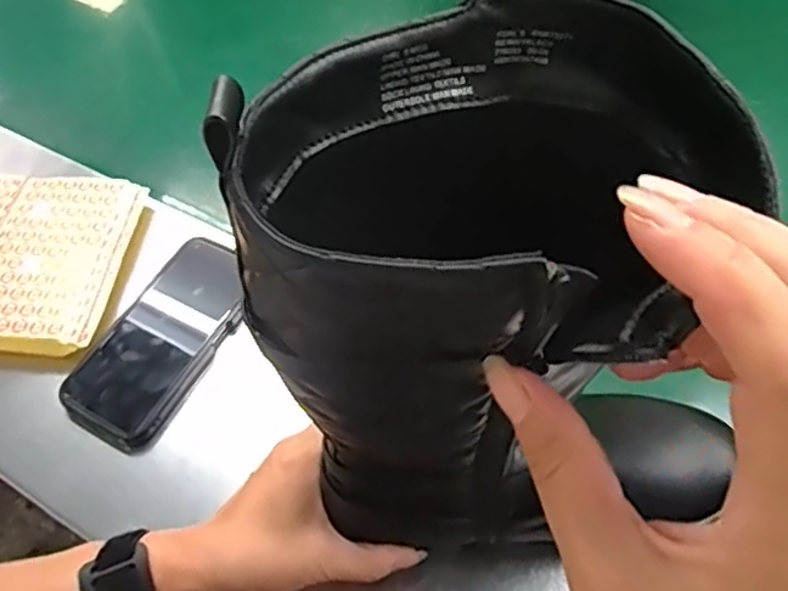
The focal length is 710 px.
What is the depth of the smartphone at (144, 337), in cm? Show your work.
Edges: (236, 256), (85, 429)
True span across the view ≈ 17.6 cm
Span in the image = √((236 - 85)² + (429 - 256)²) = 230 px
Distance = focal length × true span / span in the image = 710 × 17.6 / 230 = 54.3 cm
